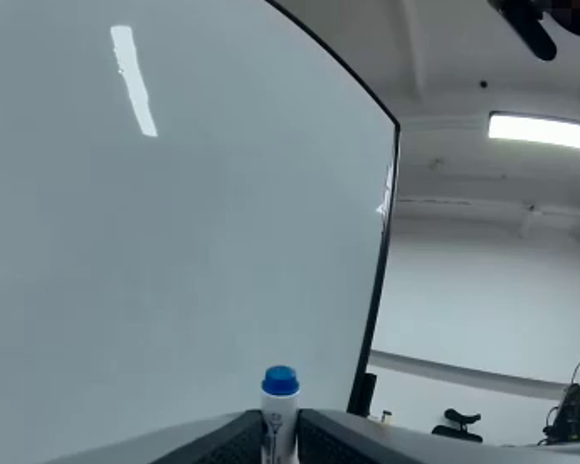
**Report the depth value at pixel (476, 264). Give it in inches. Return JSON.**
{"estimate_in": 92.6}

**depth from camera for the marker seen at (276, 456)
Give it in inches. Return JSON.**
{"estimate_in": 3.4}

